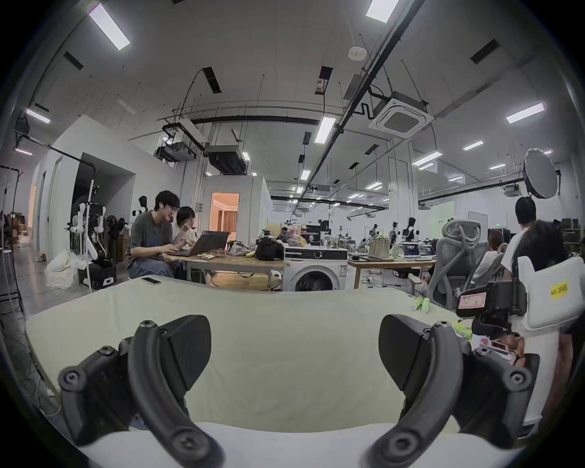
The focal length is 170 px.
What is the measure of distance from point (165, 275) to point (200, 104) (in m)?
6.15

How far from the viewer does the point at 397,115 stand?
7.673 feet

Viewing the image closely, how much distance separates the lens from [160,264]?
43.77 inches

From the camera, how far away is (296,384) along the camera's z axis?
0.34 meters

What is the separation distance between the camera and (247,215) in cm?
630.5

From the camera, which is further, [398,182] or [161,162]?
[398,182]

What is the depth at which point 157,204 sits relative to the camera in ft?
3.90

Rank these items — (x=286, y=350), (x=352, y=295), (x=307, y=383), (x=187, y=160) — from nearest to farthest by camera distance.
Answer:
(x=307, y=383) → (x=286, y=350) → (x=352, y=295) → (x=187, y=160)

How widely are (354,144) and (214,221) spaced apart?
6.92 m

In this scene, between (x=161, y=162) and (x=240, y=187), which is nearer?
(x=161, y=162)

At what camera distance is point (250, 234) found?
6.32 meters

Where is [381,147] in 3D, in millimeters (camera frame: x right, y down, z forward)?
(4093, -4016, 6704)

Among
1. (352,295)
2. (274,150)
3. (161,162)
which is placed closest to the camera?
(352,295)

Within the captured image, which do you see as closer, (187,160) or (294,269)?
(294,269)

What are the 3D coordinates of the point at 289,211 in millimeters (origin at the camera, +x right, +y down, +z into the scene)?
(-178, -1170, 8652)

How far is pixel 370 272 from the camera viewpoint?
169.76 inches

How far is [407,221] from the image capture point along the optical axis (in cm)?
576.5

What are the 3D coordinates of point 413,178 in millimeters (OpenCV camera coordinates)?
(4969, -2329, 5798)

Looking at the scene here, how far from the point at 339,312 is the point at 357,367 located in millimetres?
434

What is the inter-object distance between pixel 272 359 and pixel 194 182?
21.291ft

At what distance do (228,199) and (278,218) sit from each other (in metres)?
2.85

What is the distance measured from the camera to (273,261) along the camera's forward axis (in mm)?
1377

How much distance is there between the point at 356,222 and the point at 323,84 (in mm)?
6343
